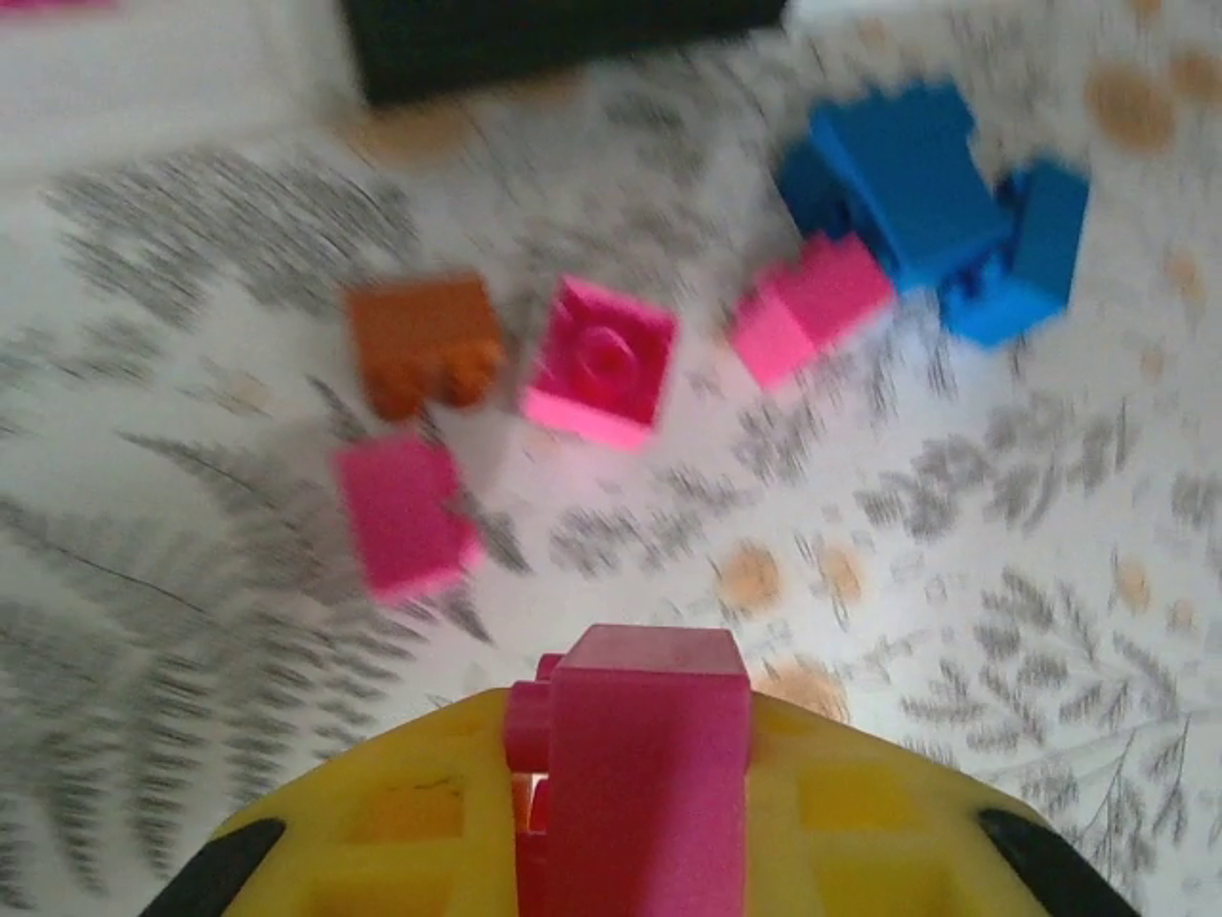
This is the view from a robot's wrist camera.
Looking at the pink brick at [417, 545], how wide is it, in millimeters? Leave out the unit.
22

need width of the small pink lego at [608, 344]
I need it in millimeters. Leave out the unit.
31

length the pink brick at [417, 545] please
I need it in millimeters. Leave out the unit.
33

